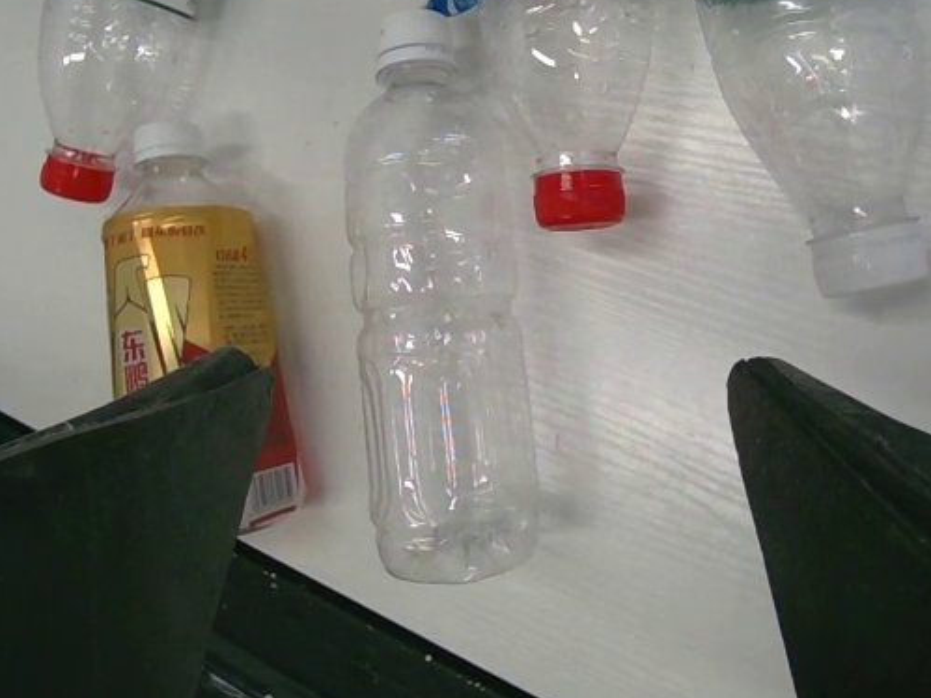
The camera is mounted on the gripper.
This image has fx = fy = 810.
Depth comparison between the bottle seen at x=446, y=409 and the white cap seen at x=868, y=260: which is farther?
bottle
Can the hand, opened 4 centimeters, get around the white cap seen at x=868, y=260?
yes
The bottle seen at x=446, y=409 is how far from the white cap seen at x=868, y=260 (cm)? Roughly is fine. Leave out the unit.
15
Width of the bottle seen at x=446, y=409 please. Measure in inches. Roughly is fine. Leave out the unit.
2
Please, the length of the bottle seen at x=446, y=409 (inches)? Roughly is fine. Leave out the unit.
8
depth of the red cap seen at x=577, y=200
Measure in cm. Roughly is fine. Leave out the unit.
28
